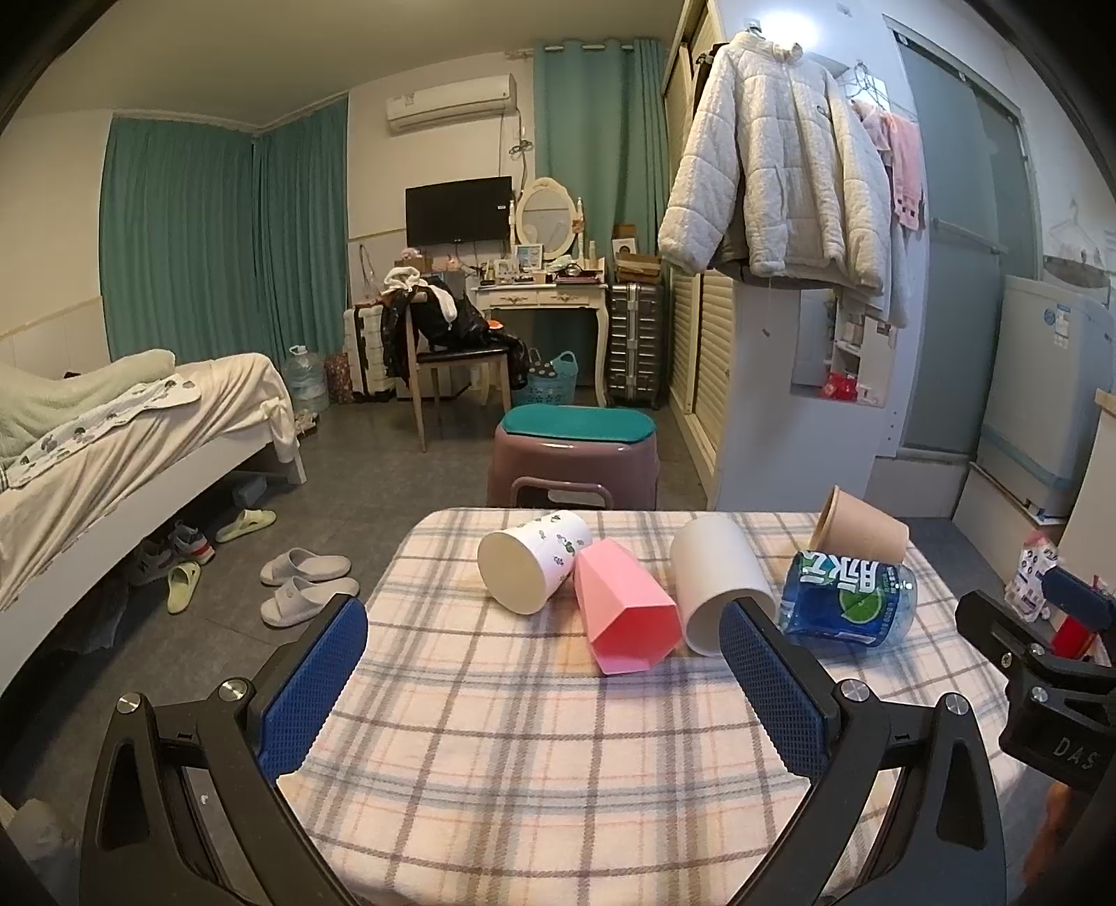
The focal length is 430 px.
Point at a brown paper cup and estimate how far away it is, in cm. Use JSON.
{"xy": [861, 534], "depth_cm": 29.6}
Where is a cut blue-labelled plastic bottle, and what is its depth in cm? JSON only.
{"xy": [849, 601], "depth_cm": 24.7}
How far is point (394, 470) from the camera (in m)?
1.78
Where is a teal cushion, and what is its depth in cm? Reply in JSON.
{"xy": [579, 423], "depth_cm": 86.4}
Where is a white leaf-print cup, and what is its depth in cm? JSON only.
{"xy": [533, 559], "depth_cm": 31.2}
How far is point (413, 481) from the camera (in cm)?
168.9
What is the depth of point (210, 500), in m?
1.47
